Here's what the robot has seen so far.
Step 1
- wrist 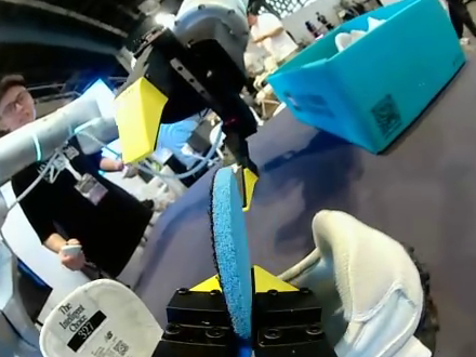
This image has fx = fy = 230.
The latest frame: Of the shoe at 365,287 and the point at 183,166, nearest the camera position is the shoe at 365,287.
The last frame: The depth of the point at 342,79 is 0.221m.
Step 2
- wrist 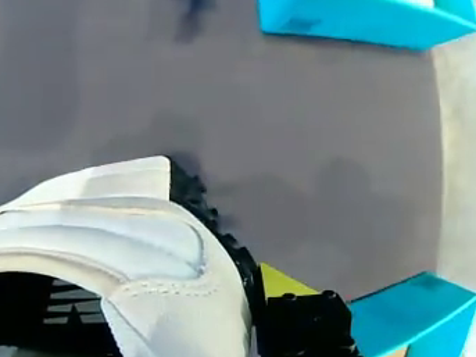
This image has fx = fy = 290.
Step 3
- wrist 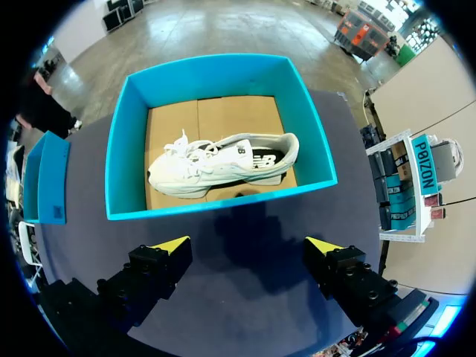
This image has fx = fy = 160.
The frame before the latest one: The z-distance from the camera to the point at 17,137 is 0.291m.
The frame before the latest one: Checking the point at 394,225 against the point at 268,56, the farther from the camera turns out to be the point at 394,225.
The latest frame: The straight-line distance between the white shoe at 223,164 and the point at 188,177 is 0.068m.
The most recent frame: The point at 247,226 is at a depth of 0.332m.
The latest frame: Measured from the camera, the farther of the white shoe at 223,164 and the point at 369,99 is the point at 369,99.
